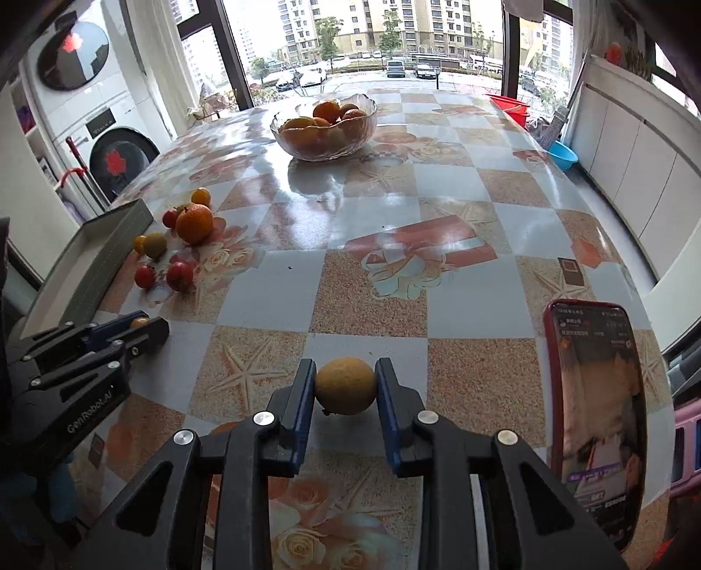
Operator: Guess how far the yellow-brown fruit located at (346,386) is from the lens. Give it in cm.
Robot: 10.3
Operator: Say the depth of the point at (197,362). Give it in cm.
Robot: 15.1
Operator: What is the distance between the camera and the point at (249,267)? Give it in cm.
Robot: 19.0
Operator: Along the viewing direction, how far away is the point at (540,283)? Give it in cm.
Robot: 14.4
